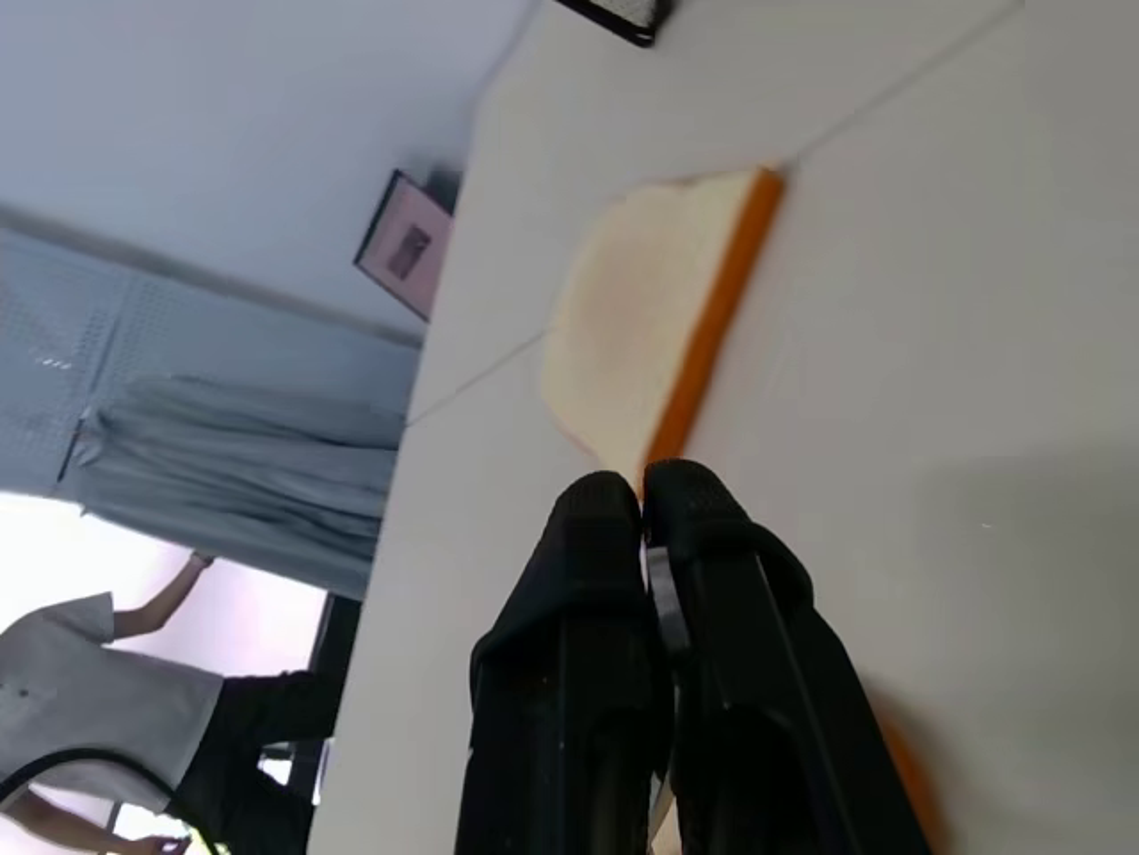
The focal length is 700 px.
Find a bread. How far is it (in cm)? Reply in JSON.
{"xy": [662, 271], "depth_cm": 24.5}
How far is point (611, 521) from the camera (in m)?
0.08
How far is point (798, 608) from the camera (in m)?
0.07
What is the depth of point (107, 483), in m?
1.23
